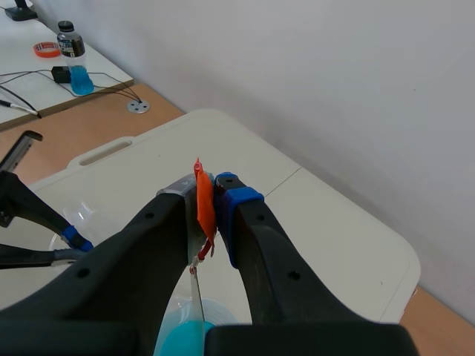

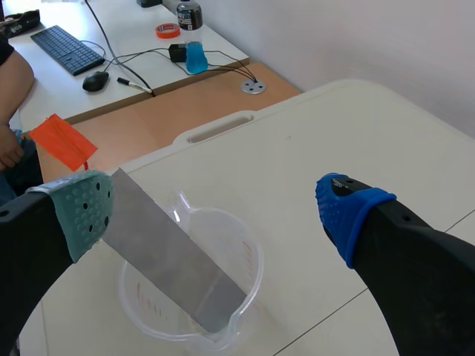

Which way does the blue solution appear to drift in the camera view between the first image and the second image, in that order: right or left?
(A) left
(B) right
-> B
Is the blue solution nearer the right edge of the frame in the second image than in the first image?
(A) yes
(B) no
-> A
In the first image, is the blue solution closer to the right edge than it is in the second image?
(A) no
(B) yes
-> A
